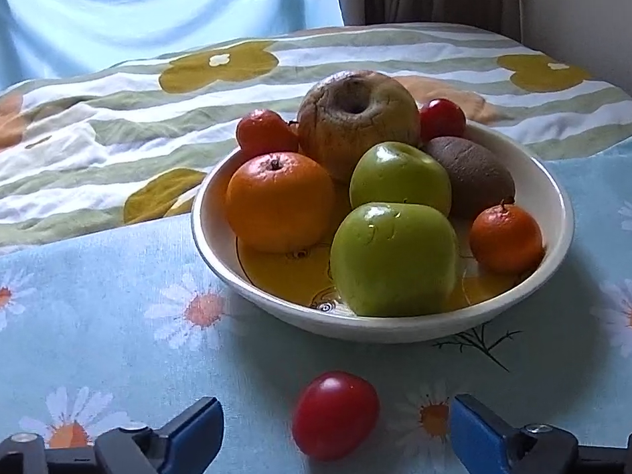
To place the red cherry tomato at [336, 415] at the white bowl at [552, 258], the robot would have to move it horizontally to the right in the image.
Vertical direction of the red cherry tomato at [336, 415] from the white bowl at [552, 258] in the frame: down
